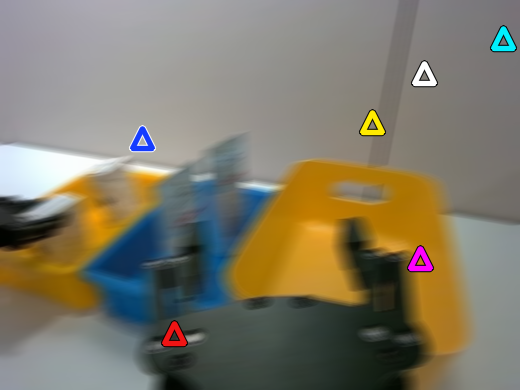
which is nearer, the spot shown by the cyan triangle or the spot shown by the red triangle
The spot shown by the red triangle
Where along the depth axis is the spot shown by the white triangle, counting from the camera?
508 mm
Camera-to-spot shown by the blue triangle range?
736 mm
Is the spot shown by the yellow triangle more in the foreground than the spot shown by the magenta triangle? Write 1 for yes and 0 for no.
0
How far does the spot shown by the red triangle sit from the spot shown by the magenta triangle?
414 mm
